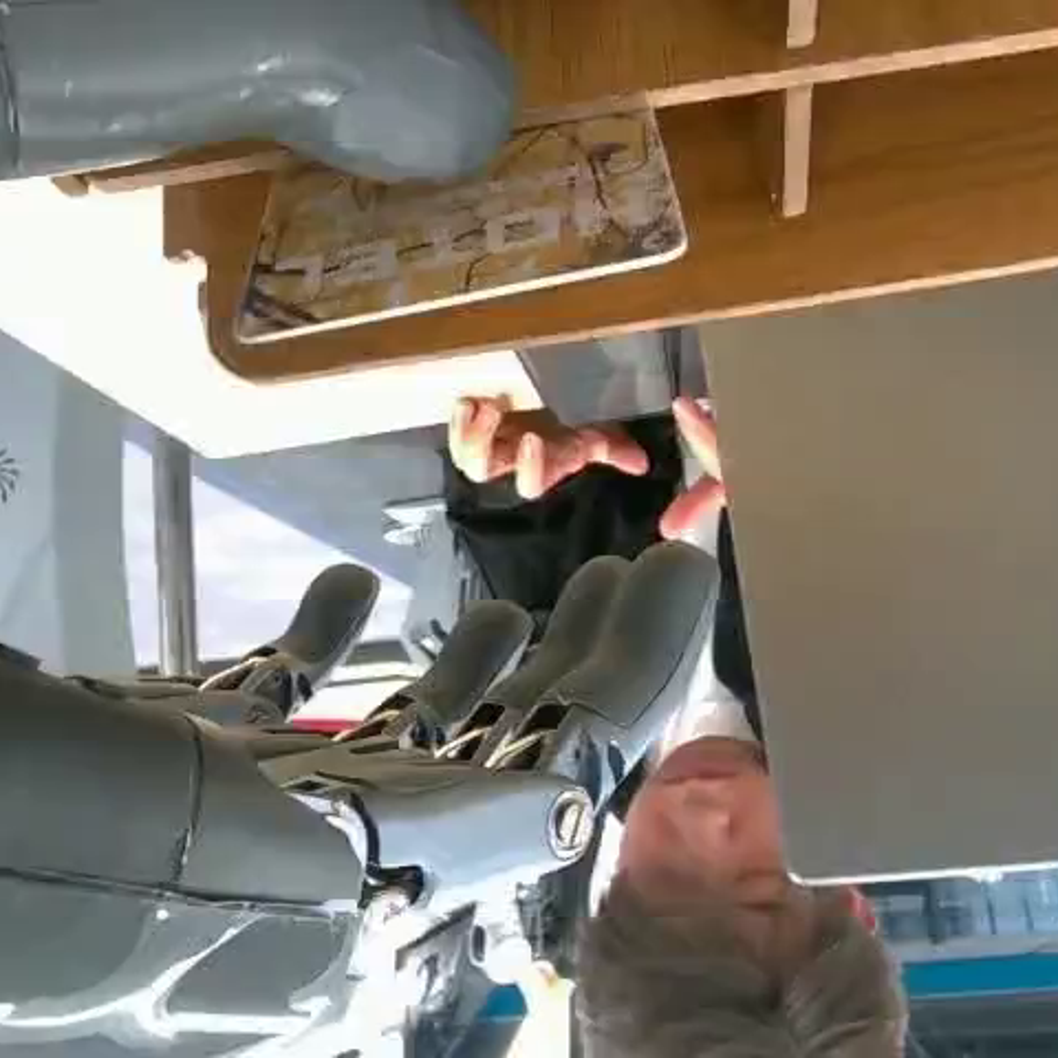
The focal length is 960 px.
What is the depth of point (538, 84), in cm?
12.8
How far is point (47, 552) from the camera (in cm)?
131.4
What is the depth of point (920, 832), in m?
0.280
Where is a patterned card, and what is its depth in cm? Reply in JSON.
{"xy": [474, 217], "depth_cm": 11.9}
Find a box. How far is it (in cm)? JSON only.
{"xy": [1006, 155], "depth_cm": 14.4}
